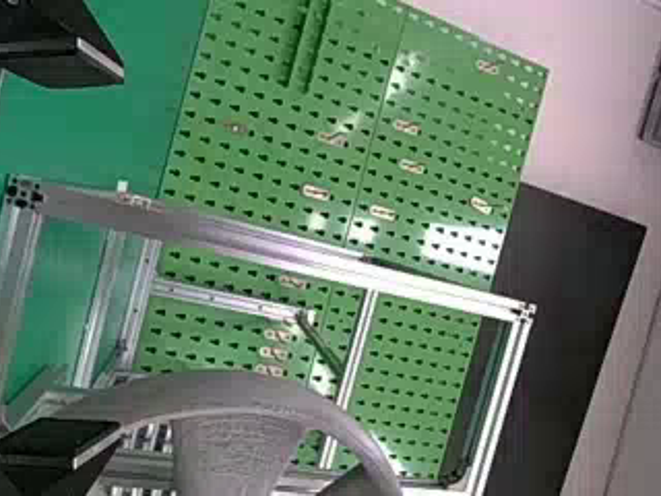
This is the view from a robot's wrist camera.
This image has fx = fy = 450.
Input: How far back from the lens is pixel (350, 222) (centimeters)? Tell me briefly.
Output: It's about 124 centimeters away.
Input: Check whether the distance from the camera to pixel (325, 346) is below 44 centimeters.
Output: No
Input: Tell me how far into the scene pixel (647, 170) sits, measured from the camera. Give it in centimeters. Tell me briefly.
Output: Pixel (647, 170) sits about 165 centimeters away.
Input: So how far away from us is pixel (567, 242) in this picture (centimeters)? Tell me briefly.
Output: That's 152 centimeters.
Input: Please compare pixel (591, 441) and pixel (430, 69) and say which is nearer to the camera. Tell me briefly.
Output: The closer one is pixel (430, 69).
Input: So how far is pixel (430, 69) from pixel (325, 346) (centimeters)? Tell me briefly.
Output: Straight line: 84 centimeters.
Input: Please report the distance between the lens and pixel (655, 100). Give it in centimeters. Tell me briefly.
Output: Depth: 162 centimeters.
